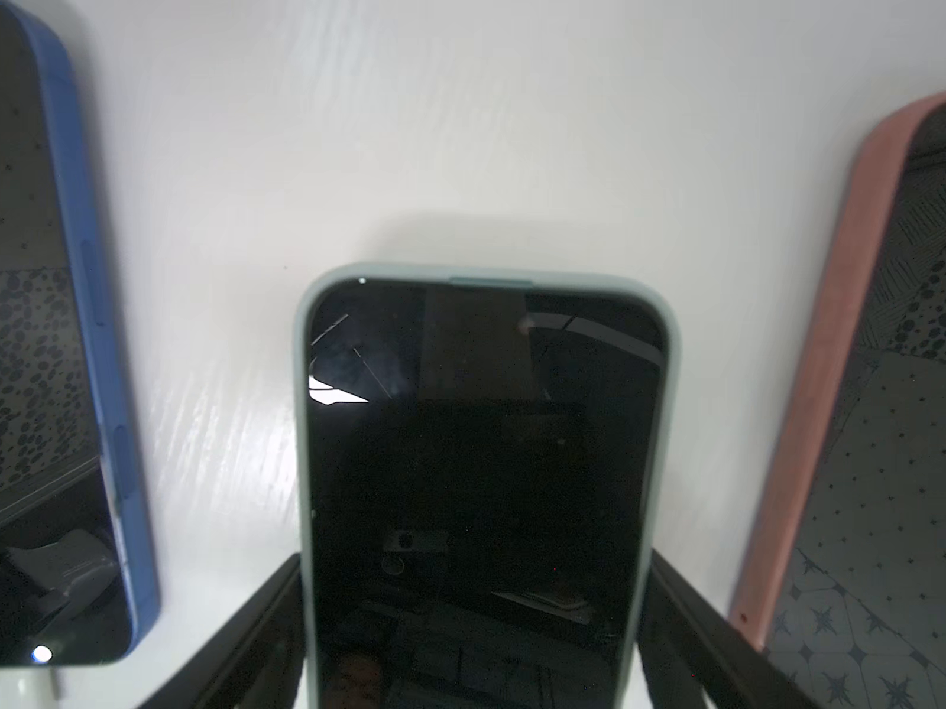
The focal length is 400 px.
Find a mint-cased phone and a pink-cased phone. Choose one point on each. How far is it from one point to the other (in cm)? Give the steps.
Mint-cased phone: at (484, 479), depth ≈ 8.4 cm
Pink-cased phone: at (826, 400), depth ≈ 9.6 cm
Gap across the image ≈ 8.4 cm
Depth gap = 9.6 − 8.4 = 1.2 cm
Total distance = √(gap across the image² + depth gap²) = √(8.4² + 1.2²) = 8.5 cm
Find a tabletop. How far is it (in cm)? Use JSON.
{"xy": [459, 155], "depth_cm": 9.4}
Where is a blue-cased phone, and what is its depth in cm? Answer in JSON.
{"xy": [90, 368], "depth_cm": 9.2}
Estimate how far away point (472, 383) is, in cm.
8.1
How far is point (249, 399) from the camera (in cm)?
10.1
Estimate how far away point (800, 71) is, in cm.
9.5
